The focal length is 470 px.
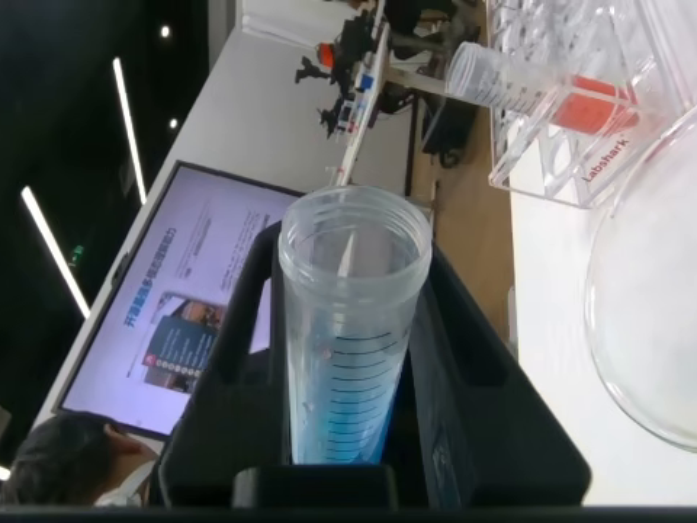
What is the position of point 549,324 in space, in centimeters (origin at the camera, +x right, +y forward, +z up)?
(14.1, 34.6, -4.5)

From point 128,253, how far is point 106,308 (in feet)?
1.32

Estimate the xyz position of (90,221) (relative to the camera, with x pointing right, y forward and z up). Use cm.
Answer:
(-290.6, 501.4, 45.1)

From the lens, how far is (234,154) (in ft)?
12.88

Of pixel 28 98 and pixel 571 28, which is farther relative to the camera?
pixel 28 98

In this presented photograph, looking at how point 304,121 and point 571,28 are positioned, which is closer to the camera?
point 571,28

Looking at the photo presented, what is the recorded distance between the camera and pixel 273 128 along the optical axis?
4140mm

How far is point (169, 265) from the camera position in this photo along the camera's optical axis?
9.848ft

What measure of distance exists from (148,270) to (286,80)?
246.9 centimetres

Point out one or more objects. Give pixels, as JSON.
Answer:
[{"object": "tube", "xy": [347, 327]}]

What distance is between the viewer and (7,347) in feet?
14.18

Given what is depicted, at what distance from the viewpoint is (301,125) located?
4.22 meters

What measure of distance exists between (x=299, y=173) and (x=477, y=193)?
1.78 meters

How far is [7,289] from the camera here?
4.12 m

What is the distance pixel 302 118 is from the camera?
13.981 feet

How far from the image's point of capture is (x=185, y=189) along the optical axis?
130.42 inches

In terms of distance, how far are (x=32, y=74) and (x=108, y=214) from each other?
1.88 meters

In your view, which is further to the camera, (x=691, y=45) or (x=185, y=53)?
(x=185, y=53)
